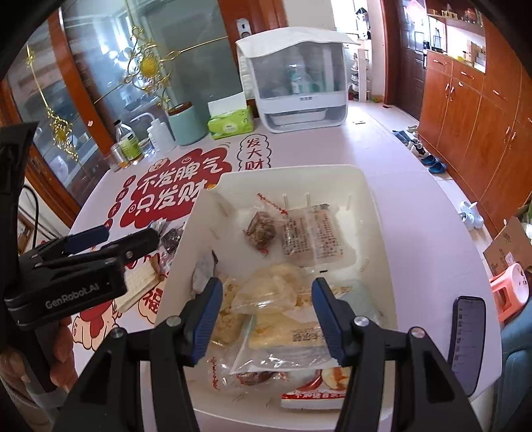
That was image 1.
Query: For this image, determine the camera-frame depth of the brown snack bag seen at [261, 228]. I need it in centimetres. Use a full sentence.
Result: The distance from the camera to the brown snack bag seen at [261, 228] is 29.5 centimeters.
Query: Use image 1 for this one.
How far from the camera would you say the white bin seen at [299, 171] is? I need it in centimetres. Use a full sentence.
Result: The white bin seen at [299, 171] has a depth from the camera of 28.5 centimeters.
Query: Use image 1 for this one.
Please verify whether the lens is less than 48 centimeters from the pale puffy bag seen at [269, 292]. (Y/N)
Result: Y
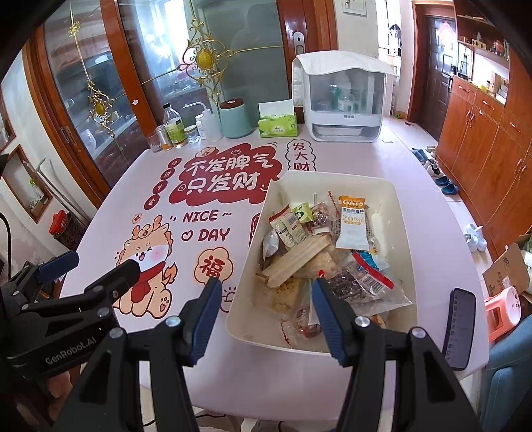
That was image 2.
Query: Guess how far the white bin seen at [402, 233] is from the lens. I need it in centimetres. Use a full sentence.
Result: The z-distance from the camera to the white bin seen at [402, 233] is 27.6 centimeters.
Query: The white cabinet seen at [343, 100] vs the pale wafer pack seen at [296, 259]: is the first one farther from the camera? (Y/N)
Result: Y
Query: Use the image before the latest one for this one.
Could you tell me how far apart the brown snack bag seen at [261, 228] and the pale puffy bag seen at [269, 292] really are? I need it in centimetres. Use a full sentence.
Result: The vector from the brown snack bag seen at [261, 228] to the pale puffy bag seen at [269, 292] has a length of 11.5 centimeters.
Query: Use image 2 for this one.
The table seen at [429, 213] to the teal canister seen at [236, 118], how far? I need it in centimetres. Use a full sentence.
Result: Going straight from the table seen at [429, 213] to the teal canister seen at [236, 118] covers 66.1 centimeters.
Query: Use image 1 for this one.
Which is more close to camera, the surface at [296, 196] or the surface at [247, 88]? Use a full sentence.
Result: Depth-wise, of the surface at [296, 196] and the surface at [247, 88], the nearer is the surface at [296, 196].
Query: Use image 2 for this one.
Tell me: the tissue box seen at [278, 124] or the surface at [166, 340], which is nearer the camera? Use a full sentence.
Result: From the camera's viewpoint, the closer of the tissue box seen at [278, 124] and the surface at [166, 340] is the surface at [166, 340].
